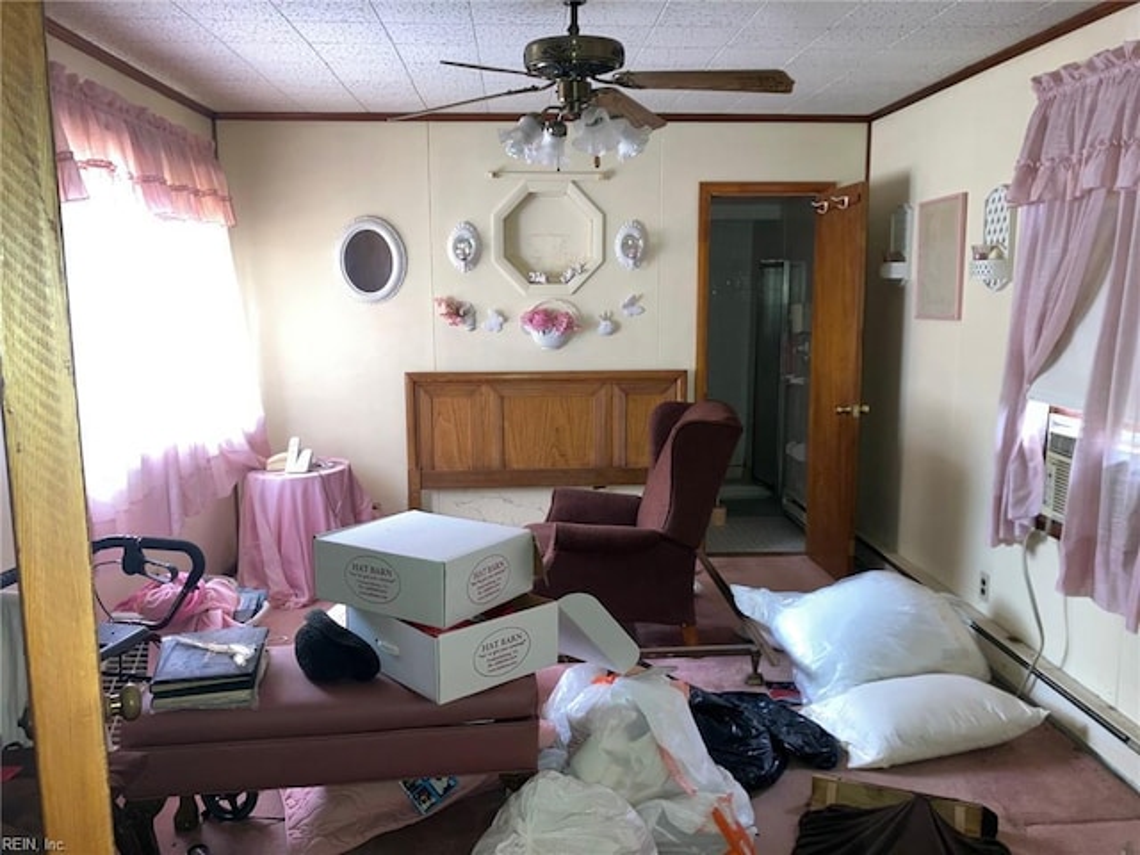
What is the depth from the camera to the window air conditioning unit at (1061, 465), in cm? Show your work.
Edges: (1066, 409), (1047, 517)
Real size across the view ≈ 34.7 cm
Apparent size = sqrt((1066 - 1047)^2 + (517 - 409)^2) = 110 px
Focal length ≈ 860 px
Depth = focal length * real size / apparent size = 860 * 34.7 / 110 = 271.3 cm
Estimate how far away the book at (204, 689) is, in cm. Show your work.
Edges: (149, 707), (262, 678)
Real size across the view ≈ 25.0 cm
Apparent size = sqrt((262 - 149)^2 + (707 - 678)^2) = 117 px
Depth = focal length * real size / apparent size = 860 * 25.0 / 117 = 183.8 cm
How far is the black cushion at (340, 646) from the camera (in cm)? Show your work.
Edges: (294, 653), (377, 653)
Real size across the view ≈ 18.8 cm
Apparent size = 377 - 294 = 83 px
Depth = focal length * real size / apparent size = 860 * 18.8 / 83 = 194.8 cm
